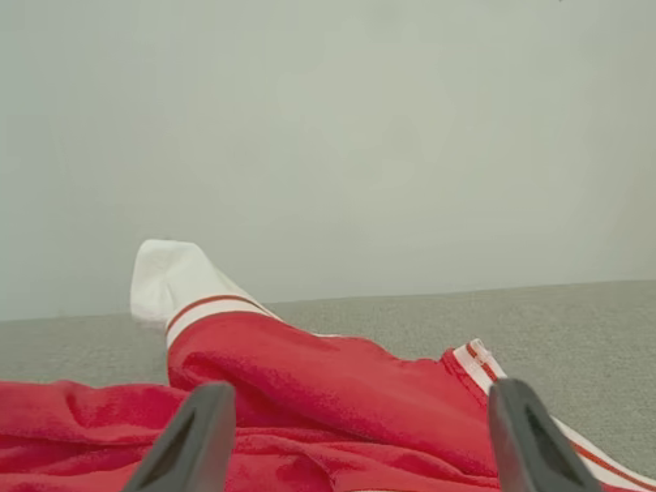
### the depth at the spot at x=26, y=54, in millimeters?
619

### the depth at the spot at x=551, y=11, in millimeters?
601

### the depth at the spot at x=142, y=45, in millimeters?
615

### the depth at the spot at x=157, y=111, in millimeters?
630

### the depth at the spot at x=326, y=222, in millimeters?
655

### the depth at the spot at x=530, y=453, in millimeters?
88

